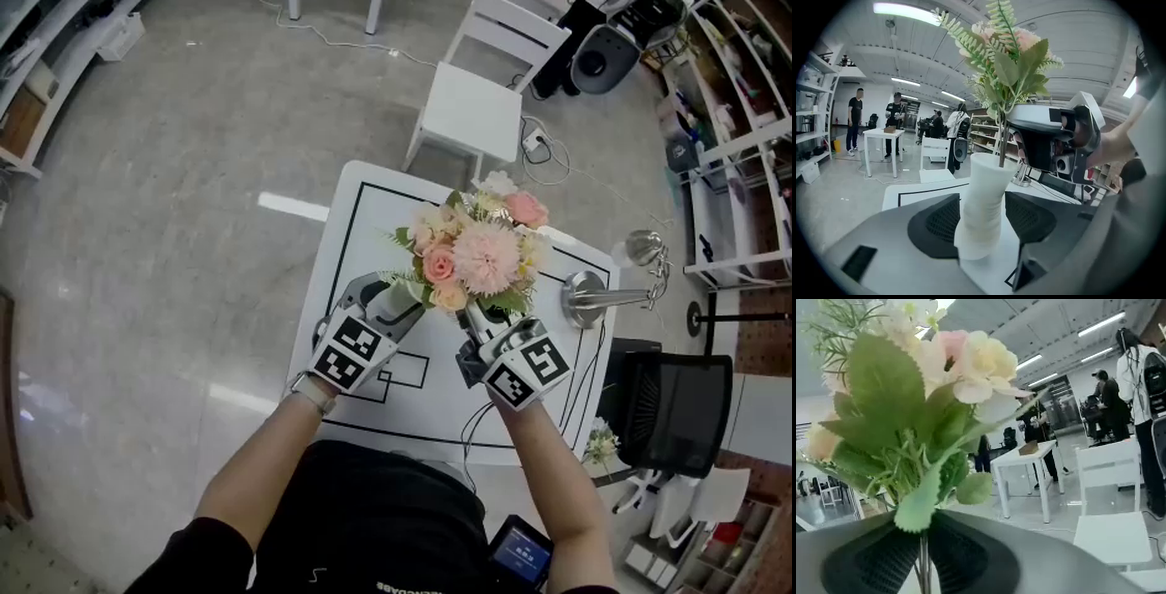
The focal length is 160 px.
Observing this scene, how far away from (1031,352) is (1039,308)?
185.1 centimetres

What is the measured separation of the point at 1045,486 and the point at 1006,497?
0.52m

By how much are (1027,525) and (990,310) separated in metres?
2.99

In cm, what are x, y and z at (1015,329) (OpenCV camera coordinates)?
(81.8, -224.1, 272.5)

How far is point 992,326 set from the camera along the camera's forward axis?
2.48 m

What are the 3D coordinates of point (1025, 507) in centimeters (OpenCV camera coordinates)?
(62.5, 81.5, 214.7)

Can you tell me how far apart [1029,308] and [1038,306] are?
6.18 inches

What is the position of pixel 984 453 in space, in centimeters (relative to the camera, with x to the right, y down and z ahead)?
(6.8, 15.1, 334.4)

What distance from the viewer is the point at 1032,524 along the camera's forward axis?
68.75 inches

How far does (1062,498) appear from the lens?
6.994 feet

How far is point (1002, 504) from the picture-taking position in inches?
77.98

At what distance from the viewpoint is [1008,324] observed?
2.49 m

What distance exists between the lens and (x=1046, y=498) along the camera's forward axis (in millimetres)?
1653

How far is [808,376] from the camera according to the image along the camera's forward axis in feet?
4.54

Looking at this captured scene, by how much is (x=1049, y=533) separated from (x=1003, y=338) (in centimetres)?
338.5

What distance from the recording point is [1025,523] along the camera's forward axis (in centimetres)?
179.1

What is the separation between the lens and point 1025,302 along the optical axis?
204.5 cm
